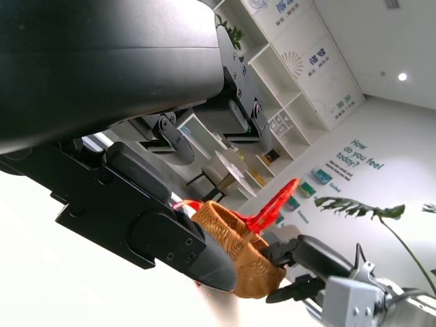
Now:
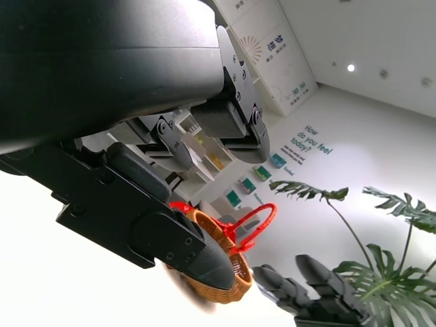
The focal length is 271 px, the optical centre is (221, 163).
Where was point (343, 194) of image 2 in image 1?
[398, 212]
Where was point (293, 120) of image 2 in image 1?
[339, 134]
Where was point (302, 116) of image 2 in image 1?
[348, 130]
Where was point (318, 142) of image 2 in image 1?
[367, 157]
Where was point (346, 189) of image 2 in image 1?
[402, 206]
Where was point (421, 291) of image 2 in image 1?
out of view
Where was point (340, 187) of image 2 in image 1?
[394, 204]
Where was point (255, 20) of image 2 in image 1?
[296, 35]
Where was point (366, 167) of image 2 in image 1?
[425, 183]
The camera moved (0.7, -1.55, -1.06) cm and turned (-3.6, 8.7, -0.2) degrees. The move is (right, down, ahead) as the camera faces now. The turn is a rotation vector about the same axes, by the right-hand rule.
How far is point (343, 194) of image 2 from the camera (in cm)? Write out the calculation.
Same point in image 1: (398, 212)
Lens distortion: small
Without the rotation = (398, 212) rotated by (3.6, -8.7, 0.2) degrees = (343, 192)
Parallax in y = 192 - 194 = -2 px, too small to triangulate
Estimated depth: about 204.4 cm
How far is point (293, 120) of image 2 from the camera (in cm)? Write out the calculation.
Same point in image 1: (339, 134)
Lens distortion: small
Without the rotation = (339, 134) rotated by (3.6, -8.7, 0.2) degrees = (294, 119)
Parallax in x = 294 - 293 = 1 px, too small to triangulate
Estimated depth: about 413.7 cm
